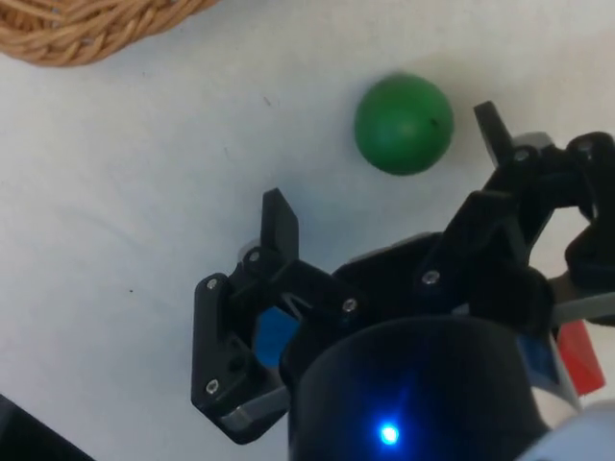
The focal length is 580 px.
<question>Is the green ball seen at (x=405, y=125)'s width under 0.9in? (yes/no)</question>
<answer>no</answer>
